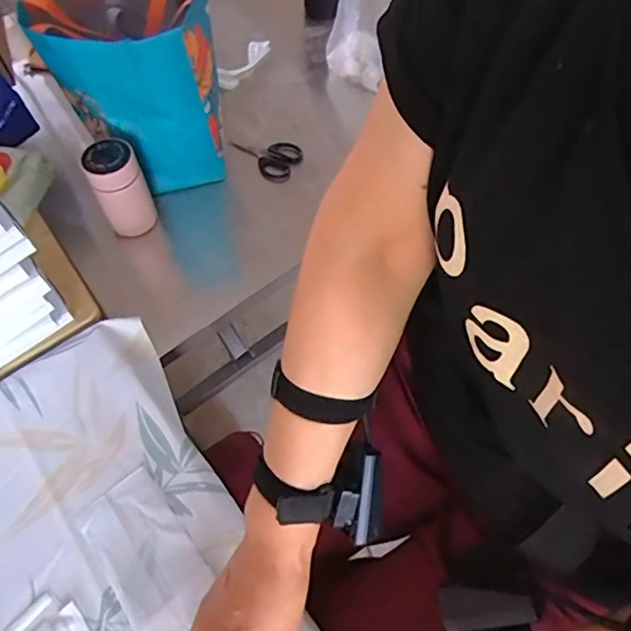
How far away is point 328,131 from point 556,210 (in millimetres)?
678

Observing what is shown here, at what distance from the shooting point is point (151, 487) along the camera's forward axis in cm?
54.6

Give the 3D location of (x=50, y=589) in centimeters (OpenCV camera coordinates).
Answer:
(-23.5, 24.1, 51.0)

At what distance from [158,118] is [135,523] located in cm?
45.5

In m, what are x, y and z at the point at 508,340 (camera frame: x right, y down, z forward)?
(0.100, 0.012, 0.293)

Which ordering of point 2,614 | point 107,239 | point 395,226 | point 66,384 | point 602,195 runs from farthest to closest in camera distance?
1. point 107,239
2. point 66,384
3. point 2,614
4. point 395,226
5. point 602,195

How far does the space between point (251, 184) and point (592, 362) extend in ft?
2.081

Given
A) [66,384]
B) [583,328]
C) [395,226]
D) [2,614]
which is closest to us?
[583,328]

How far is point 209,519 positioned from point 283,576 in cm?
13.7

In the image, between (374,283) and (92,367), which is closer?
(374,283)

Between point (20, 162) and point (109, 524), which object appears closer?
point (109, 524)

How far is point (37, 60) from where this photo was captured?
3.204 feet

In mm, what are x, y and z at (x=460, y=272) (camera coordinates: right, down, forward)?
(76, -23, 292)

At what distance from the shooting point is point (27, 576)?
0.516 meters

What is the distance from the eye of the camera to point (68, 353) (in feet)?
2.018

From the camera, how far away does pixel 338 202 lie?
1.189ft

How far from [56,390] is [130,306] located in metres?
0.138

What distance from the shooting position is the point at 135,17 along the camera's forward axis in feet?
2.408

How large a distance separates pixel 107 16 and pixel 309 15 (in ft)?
1.257

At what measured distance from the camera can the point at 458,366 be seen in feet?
1.302

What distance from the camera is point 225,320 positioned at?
2.315 ft

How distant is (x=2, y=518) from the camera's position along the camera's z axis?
1.780 feet

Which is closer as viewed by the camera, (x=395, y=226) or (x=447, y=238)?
(x=447, y=238)
